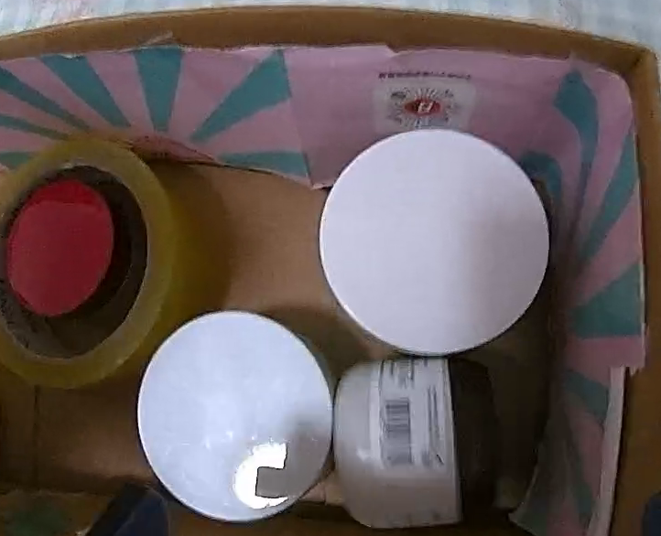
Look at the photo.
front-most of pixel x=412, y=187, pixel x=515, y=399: pixel x=412, y=187
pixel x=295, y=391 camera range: 16.1 cm
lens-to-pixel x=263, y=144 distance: 19.0 cm
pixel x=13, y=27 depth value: 25.2 cm
